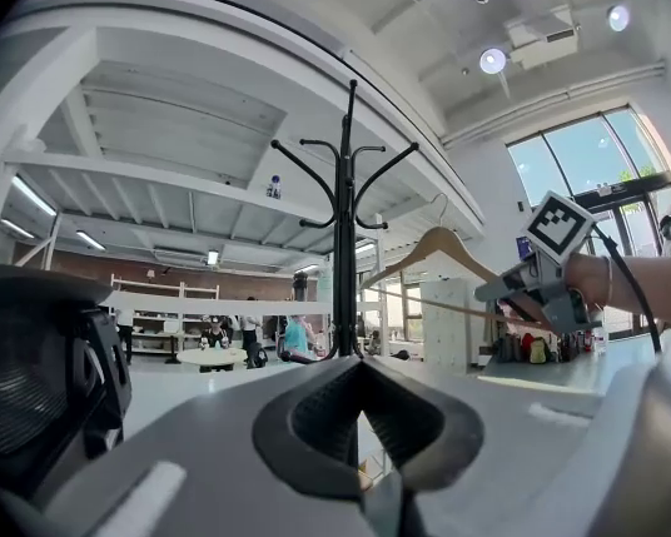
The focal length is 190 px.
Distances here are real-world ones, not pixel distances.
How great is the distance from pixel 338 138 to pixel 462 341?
3.68m

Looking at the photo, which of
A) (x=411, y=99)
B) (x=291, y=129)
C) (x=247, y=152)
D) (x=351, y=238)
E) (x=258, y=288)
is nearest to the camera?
(x=351, y=238)

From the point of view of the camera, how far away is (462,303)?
2.98 m

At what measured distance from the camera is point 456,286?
10.170ft

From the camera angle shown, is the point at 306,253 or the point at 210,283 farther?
the point at 210,283

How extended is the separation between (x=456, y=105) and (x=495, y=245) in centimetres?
331.2

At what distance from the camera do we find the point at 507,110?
78.85 inches

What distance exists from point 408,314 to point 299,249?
4058mm

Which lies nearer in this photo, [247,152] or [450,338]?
[247,152]

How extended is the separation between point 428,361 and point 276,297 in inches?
153.26

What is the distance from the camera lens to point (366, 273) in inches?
207.02

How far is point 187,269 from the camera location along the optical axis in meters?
3.94

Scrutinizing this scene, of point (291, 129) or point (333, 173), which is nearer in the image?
point (291, 129)

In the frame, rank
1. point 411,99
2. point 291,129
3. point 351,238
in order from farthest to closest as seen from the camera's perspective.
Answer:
point 411,99 → point 291,129 → point 351,238

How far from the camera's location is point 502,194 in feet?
8.72

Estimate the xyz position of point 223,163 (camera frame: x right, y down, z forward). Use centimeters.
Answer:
(-118.7, -107.1, 167.9)

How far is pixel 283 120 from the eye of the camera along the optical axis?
3.682ft

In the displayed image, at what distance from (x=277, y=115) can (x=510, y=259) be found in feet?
13.11

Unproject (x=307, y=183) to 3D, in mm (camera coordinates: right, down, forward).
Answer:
(-351, -1016, 2140)

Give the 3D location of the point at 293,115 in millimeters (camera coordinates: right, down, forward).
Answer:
(-295, -984, 1014)

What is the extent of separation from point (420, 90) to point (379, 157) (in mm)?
3209

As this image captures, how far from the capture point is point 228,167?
1.75 metres

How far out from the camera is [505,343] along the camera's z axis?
7.443 feet
